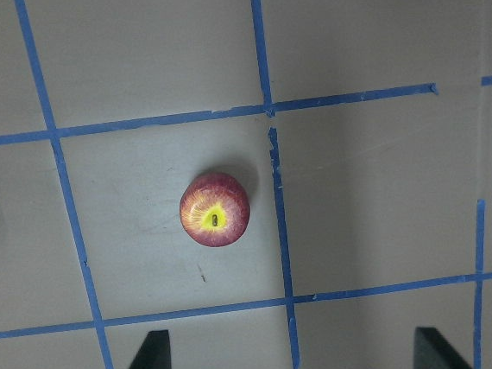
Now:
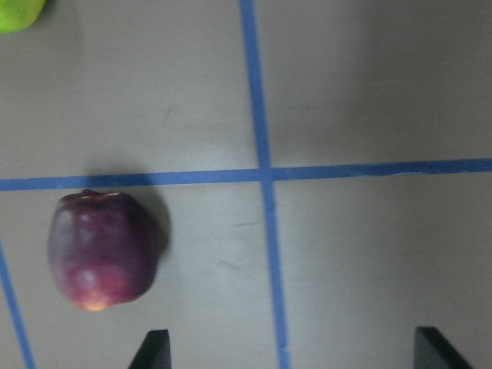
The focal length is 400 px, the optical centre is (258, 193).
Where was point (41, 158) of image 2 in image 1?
out of view
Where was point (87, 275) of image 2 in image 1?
out of view
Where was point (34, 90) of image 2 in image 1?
out of view
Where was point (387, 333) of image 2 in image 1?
[125, 256]
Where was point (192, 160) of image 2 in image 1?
out of view
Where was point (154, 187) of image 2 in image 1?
out of view
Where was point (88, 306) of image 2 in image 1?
out of view
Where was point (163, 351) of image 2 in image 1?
on the gripper
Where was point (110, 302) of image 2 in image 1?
out of view
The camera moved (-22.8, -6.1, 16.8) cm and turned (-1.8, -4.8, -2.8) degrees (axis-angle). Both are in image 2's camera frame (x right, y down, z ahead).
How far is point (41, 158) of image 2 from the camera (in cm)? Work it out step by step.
Same point in image 1: out of view, so can't triangulate
Estimated depth ~ 30.2 cm
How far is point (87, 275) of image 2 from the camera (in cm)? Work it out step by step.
Same point in image 1: out of view, so can't triangulate
Estimated depth ~ 28.5 cm
